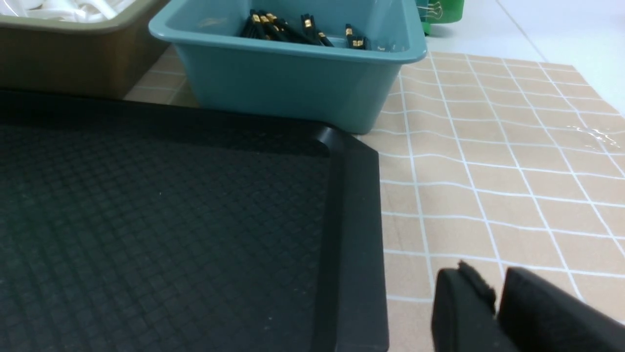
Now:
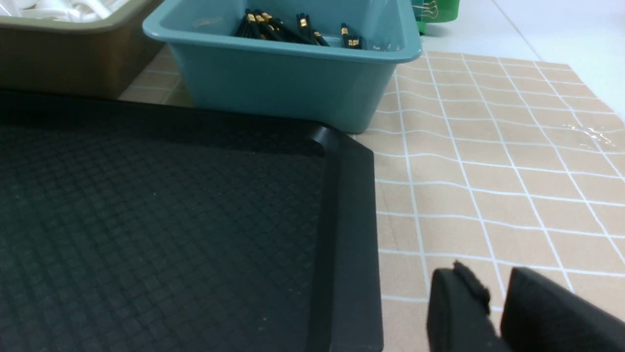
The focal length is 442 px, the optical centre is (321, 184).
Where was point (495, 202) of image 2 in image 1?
[500, 203]
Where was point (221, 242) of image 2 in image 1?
[227, 242]
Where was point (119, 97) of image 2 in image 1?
[124, 97]
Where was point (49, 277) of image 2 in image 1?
[55, 276]
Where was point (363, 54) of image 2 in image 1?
[368, 54]
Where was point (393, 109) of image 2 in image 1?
[397, 109]
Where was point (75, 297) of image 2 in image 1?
[82, 296]
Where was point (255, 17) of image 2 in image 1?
[259, 18]
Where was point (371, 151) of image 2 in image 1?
[376, 152]
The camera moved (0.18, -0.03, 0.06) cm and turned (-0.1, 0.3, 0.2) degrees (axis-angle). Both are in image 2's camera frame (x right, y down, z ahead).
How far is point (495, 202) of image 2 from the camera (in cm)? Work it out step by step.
Match in image 1: (500, 203)
Lens distortion: small
With the camera's turn undone = (500, 203) rotated by (0.1, -0.3, -0.2) degrees = (497, 202)
Shift in x = 497 - 495 = 2 px, too small to triangulate
Estimated depth ≈ 36.5 cm
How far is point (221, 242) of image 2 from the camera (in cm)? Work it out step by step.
Match in image 1: (227, 242)
Lens distortion: small
With the camera's turn undone = (227, 242) rotated by (0.1, -0.3, -0.2) degrees = (225, 242)
Shift in x = 225 - 221 = 4 px, too small to triangulate
Estimated depth ≈ 30.1 cm
